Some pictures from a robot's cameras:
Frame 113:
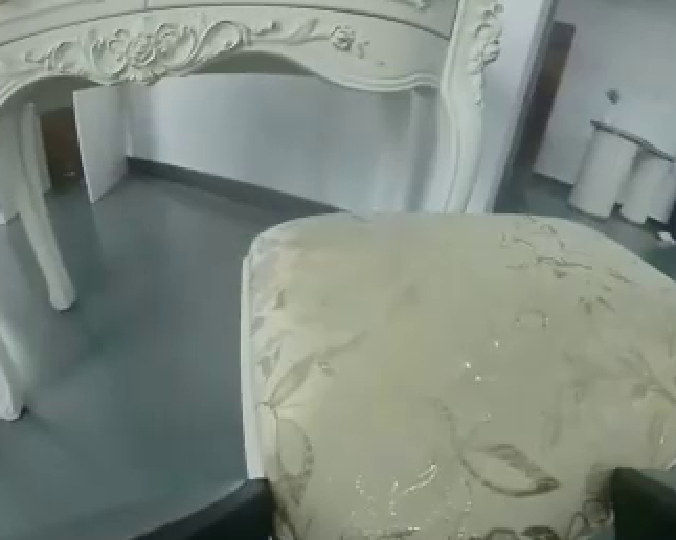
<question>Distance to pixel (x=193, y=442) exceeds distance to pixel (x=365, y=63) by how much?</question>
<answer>0.12 m.</answer>
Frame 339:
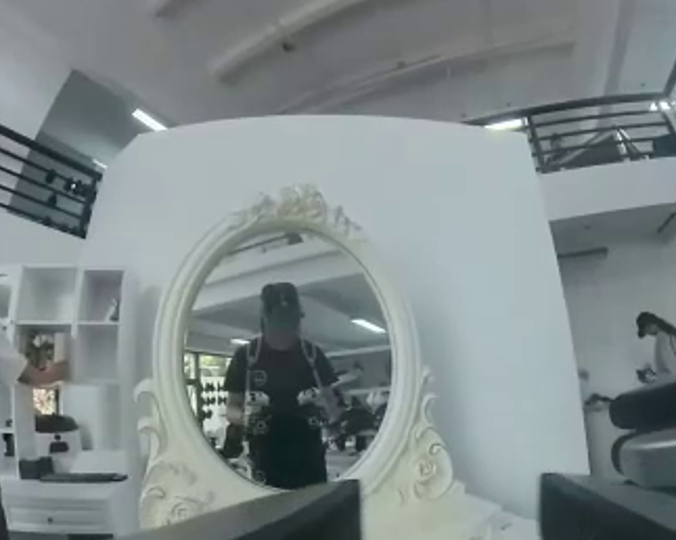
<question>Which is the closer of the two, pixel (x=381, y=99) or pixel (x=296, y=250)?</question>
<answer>Pixel (x=296, y=250).</answer>
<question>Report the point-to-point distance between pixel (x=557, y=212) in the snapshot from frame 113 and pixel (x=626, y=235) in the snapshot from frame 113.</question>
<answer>0.68 m.</answer>
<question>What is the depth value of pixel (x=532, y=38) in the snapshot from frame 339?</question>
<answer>3.63 m.</answer>
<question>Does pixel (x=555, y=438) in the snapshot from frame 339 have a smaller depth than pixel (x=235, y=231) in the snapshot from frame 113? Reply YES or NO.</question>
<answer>YES.</answer>
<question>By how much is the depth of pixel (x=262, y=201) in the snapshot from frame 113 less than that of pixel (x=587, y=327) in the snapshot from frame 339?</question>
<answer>1.21 m.</answer>
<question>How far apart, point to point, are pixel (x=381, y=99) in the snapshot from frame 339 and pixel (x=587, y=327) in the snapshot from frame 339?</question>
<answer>4.52 m.</answer>
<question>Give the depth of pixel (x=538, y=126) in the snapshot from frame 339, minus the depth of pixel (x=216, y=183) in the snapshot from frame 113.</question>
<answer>1.03 m.</answer>
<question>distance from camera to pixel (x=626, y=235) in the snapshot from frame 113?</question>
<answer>1.92 m.</answer>
